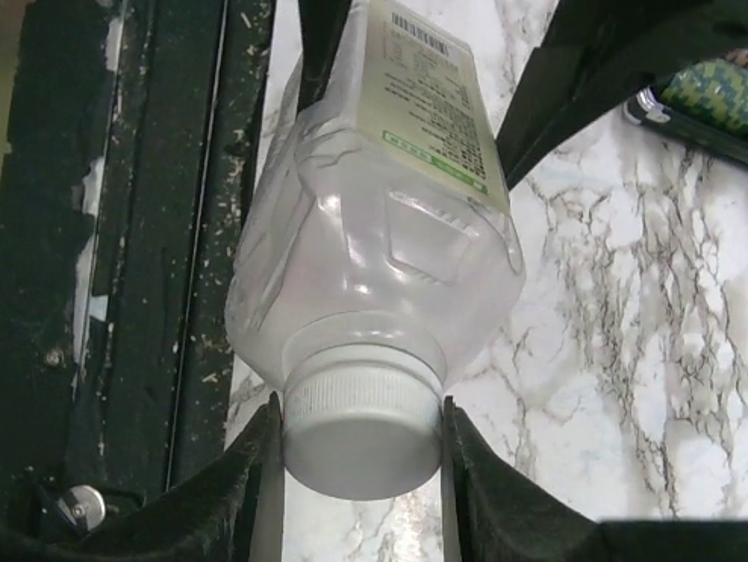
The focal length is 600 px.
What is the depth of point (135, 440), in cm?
38.4
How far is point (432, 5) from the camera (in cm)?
41.6
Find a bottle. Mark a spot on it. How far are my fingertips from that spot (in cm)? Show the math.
Where the fingertips would meet: at (368, 421), depth ~ 14.9 cm
Bottle: at (374, 234), depth ~ 14.7 cm
Forward = object depth - fingertip depth = 14.7 - 14.9 = -0.2 cm
Right of the fingertips ~ 0.2 cm
Down from the fingertips ~ -4.6 cm
Total distance = sqrt(forward**2 + right**2 + down**2) = sqrt((-0.2)**2 + 0.2**2 + (-4.6)**2) = 4.6 cm
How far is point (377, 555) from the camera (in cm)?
39.6
